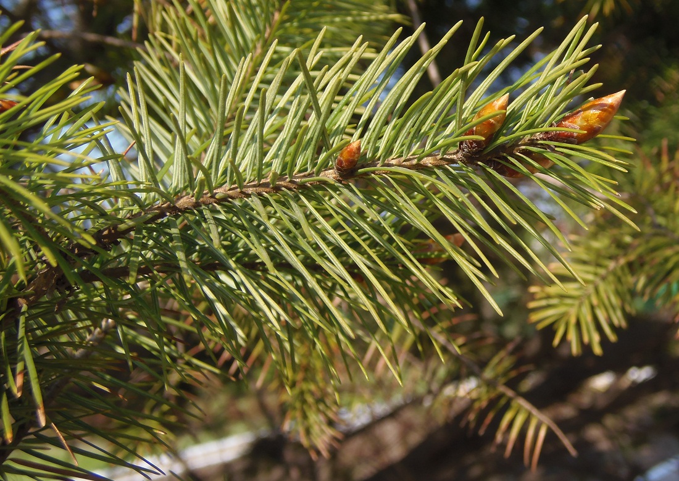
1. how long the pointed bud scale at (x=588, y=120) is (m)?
0.011
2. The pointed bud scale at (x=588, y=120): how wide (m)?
0.004
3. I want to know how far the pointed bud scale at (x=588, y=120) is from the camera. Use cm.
8.5
